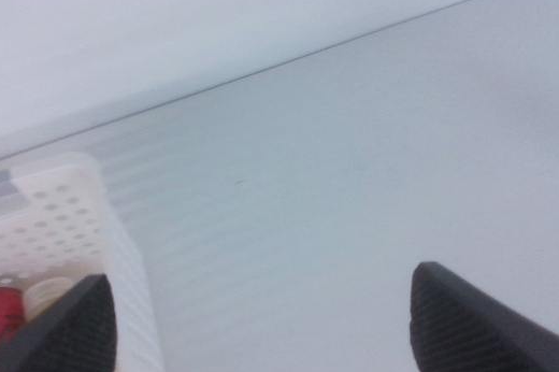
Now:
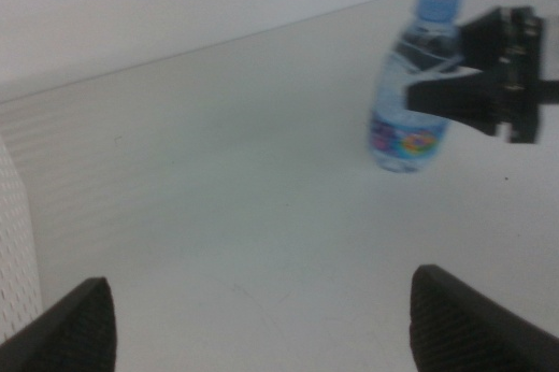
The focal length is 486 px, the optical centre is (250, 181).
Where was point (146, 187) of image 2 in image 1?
[280, 252]
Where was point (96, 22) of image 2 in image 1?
[212, 27]
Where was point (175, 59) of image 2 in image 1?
[299, 57]
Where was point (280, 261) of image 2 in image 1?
out of view
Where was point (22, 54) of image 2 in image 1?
[123, 70]
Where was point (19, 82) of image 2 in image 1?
[120, 98]
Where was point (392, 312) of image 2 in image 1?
out of view
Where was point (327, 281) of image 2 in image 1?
out of view
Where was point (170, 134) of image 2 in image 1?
[302, 174]
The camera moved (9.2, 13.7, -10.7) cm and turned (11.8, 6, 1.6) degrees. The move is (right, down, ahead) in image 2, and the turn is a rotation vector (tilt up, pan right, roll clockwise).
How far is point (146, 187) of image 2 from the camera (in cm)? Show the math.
Same point in image 1: (280, 252)
Lens distortion: small
Corrected for the turn = (280, 252) rotated by (-11.8, -6, -1.6) degrees = (233, 359)
Disparity in y = 359 − 187 = 172 px
Pixels from centre = 359 − 181 = 178 px
Depth = (focal length × move down − pixels from centre × move ahead) / disparity = (486 × 13.7 − 178 × (-10.7)) / 172 = (6658.2 − (-1904.6)) / 172 = 8562.8 / 172 = 49.8 cm
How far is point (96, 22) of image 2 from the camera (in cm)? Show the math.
Same point in image 1: (212, 27)
Lens distortion: small
Corrected for the turn = (212, 27) rotated by (-11.8, -6, -1.6) degrees = (160, 132)
Disparity in y = 132 − 22 = 110 px
Pixels from centre = 132 − 181 = -49 px
Depth = (focal length × move down − pixels from centre × move ahead) / disparity = (486 × 13.7 − (-49) × (-10.7)) / 110 = (6658.2 − 524.3) / 110 = 6133.9 / 110 = 55.8 cm
